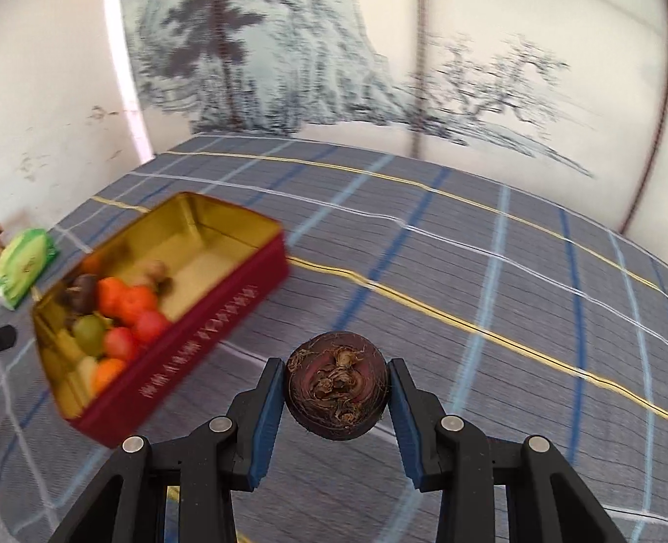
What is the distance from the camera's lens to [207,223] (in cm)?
33.6

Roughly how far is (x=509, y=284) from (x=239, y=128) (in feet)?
2.56

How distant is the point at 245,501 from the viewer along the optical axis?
135mm

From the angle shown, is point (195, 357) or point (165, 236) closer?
point (195, 357)

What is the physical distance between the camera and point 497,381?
0.618 feet

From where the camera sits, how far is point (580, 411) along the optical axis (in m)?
0.16

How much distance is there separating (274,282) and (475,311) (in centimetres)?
17.8

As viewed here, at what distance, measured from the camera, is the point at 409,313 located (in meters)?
0.24

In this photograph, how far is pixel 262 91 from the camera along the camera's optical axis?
653 millimetres

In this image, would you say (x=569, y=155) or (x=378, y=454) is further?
(x=569, y=155)

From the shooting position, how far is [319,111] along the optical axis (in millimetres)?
638

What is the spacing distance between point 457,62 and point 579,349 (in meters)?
0.53

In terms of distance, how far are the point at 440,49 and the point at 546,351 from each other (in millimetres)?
545

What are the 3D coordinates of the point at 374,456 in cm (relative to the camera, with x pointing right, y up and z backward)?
(2.5, -11.2, -15.8)

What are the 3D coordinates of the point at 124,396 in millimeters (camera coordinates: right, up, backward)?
(-138, -79, -151)

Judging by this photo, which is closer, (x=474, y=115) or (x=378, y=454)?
(x=378, y=454)

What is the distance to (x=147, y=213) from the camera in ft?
0.97
